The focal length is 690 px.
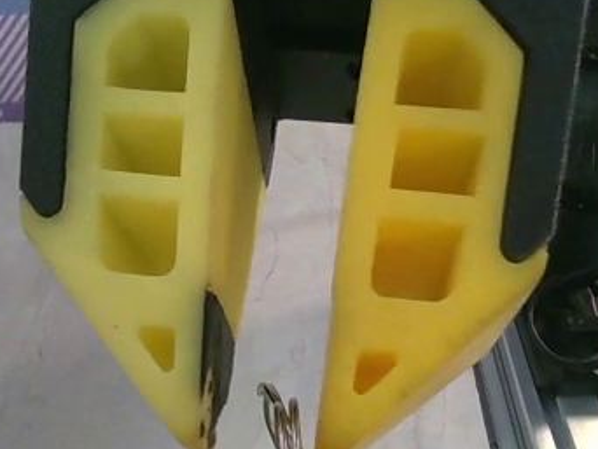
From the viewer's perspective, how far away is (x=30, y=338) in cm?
40.2

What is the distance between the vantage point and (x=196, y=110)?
90mm

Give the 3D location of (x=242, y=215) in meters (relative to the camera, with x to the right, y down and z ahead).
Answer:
(-0.009, -0.001, 0.108)

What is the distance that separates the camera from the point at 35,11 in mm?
93

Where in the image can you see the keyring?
(287, 437)

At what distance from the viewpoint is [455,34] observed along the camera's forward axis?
88 millimetres

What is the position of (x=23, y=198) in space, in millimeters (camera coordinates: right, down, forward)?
(-36, -3, 91)

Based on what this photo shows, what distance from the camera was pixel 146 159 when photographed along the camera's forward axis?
0.096m

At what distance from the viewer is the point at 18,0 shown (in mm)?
668

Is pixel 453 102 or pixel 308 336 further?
pixel 308 336

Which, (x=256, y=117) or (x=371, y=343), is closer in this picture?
(x=371, y=343)

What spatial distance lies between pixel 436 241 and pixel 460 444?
0.268 meters

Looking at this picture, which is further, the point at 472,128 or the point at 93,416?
the point at 93,416

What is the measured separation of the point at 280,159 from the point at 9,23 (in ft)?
1.049

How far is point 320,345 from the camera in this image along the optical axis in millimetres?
388

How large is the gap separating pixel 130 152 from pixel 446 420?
0.932ft

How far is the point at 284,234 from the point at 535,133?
0.397 meters

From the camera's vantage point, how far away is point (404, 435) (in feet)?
1.086
